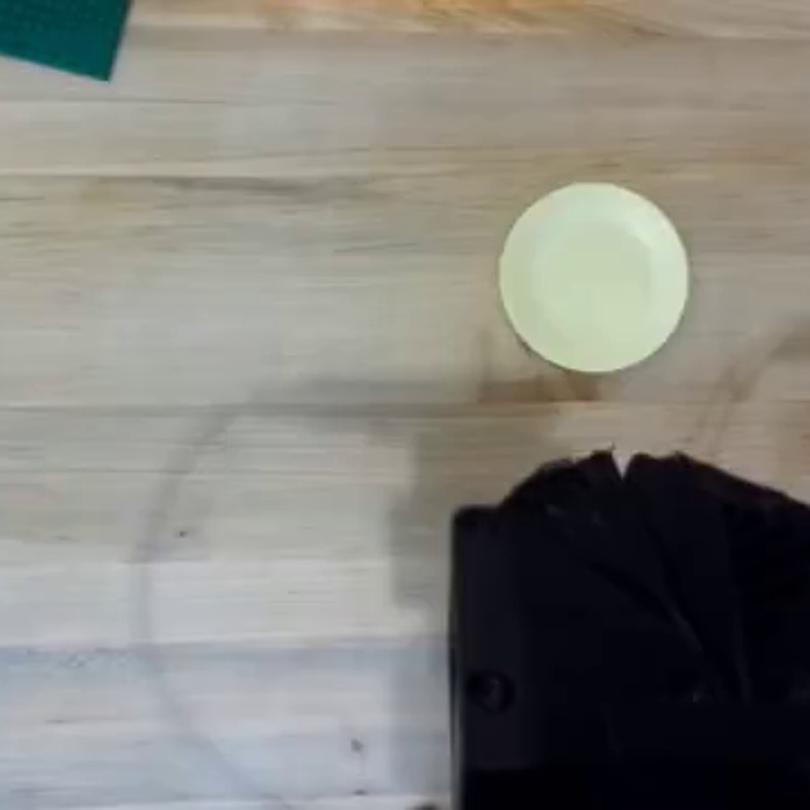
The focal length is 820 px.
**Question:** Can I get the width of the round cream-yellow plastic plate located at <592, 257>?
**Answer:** about 113 millimeters

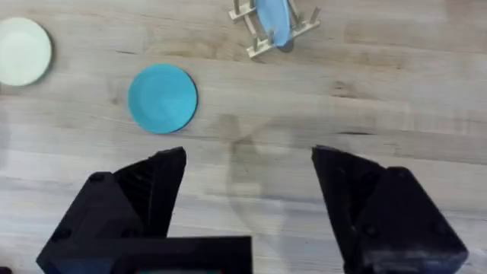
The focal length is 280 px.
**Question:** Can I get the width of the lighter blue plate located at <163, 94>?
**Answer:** about 116 millimeters

